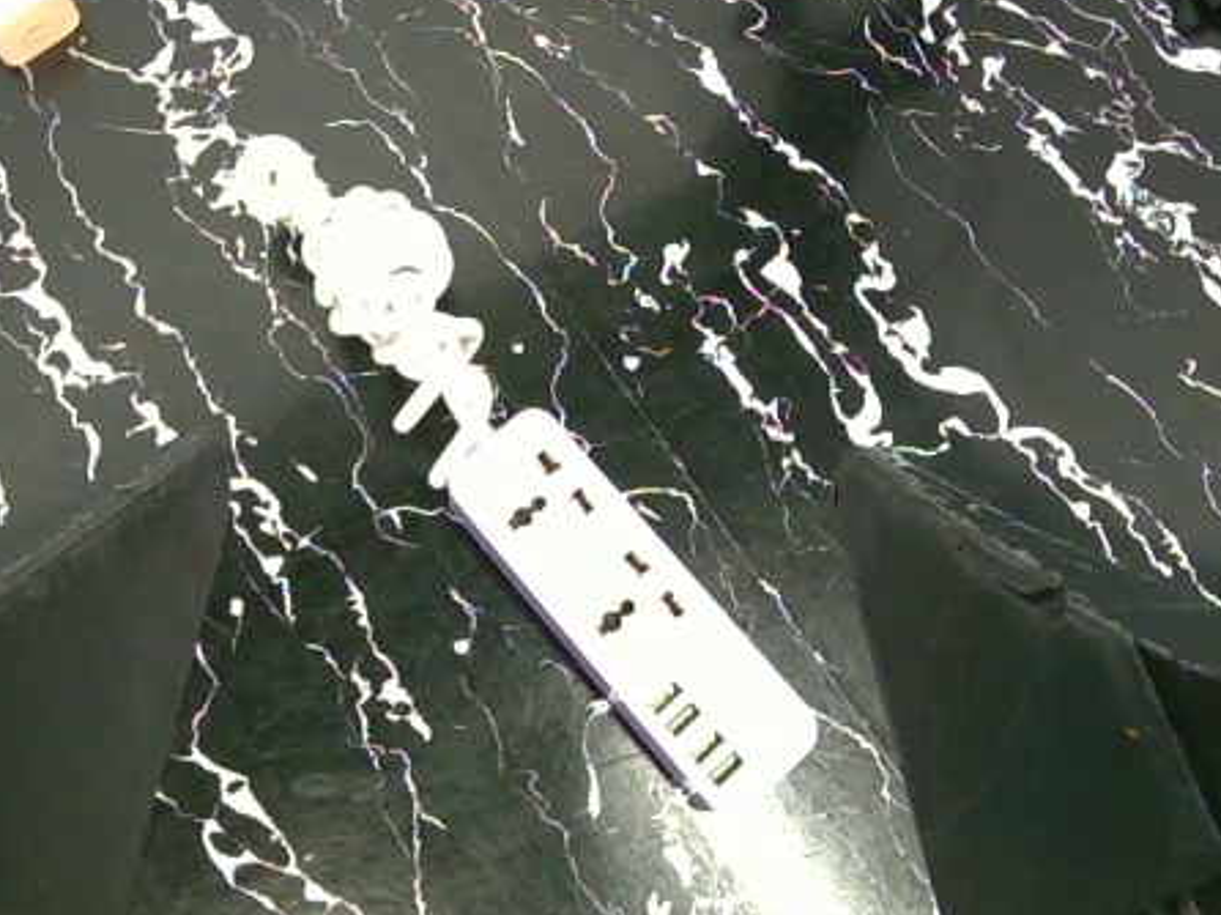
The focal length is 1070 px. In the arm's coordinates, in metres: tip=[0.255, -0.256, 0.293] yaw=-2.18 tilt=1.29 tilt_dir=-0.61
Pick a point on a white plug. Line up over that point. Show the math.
White plug: pixel (576, 549)
Spot straight below the gripper: (534, 700)
Error right in the picture ~ 0.014 m
Error up in the picture ~ 0.049 m
Picture right, in the arm's axes = (cos(yaw), sin(yaw)) = (cos(-2.18), sin(-2.18)) = (-0.572, -0.820)
Picture up, in the arm's axes = (-sin(yaw), cos(yaw)) = (0.820, -0.572)
Move = error right * picture right + error up * picture up = 0.014 * (-0.572, -0.820) + 0.049 * (0.820, -0.572) = (0.032, -0.040) m
Goal = tip + move = (0.255, -0.256) + (0.032, -0.040) = (0.287, -0.296) m
Length of the move = sqrt(0.032**2 + (-0.040)**2) = 0.051 m
Lined up before the move (within 0.02 m)? 0.051 >= 0.02, so no
